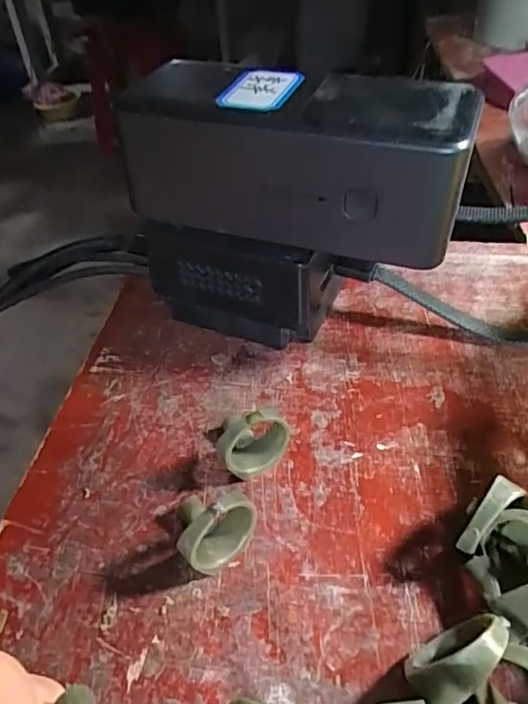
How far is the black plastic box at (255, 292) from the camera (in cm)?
24.8
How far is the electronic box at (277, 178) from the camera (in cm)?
20.7
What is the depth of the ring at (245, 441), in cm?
19.5
